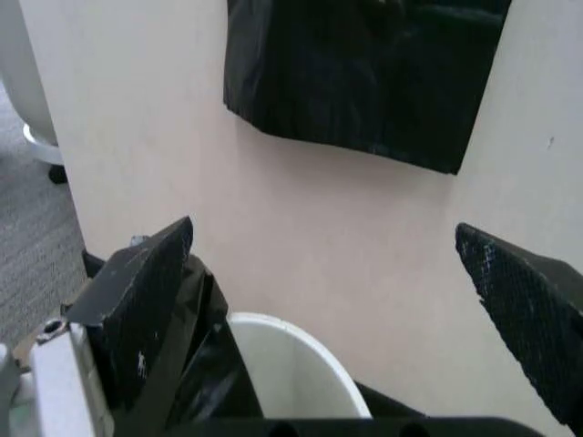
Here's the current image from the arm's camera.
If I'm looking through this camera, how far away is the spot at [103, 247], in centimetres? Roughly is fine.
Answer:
Approximately 66 cm.
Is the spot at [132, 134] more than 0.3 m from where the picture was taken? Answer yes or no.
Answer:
Yes.
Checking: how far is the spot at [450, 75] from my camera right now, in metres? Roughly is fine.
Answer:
About 0.29 m from the camera.
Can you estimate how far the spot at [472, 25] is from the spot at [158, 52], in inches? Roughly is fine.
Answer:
About 16 in apart.
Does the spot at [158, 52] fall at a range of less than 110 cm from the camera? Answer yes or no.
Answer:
Yes.
